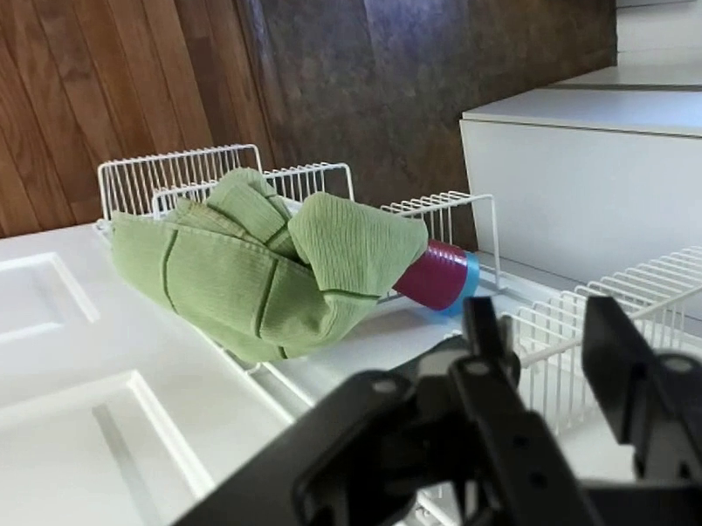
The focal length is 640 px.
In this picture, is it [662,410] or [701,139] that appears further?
[701,139]

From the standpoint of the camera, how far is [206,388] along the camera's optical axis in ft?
1.862

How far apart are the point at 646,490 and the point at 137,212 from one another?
1193mm

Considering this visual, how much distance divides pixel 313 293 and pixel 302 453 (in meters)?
0.424

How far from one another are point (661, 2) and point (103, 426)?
1.697m

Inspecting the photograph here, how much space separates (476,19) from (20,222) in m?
1.062

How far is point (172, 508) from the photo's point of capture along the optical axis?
42.9cm

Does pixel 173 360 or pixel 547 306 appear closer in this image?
pixel 547 306

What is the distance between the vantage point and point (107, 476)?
0.472 meters

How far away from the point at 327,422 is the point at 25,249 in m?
1.102

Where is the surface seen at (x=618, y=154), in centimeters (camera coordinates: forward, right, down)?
(112.8, 49.0, -19.9)

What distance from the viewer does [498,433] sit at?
0.316 ft

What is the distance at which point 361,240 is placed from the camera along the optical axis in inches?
20.60

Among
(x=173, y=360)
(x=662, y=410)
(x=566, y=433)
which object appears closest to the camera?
(x=662, y=410)

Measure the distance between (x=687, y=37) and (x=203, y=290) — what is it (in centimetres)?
157.0

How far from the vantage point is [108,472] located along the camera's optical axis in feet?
1.561

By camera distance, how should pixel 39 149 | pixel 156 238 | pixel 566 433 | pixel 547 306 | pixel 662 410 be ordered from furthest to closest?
pixel 39 149 → pixel 156 238 → pixel 566 433 → pixel 547 306 → pixel 662 410

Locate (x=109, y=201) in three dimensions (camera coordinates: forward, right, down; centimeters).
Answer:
(118.3, -41.8, -10.7)

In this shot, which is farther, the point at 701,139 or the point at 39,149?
the point at 39,149

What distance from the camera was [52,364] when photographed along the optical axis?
65.4 centimetres

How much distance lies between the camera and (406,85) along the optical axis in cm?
146.7

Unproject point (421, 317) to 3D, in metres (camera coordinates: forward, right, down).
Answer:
(0.663, 0.074, 0.057)

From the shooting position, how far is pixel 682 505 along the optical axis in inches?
3.41
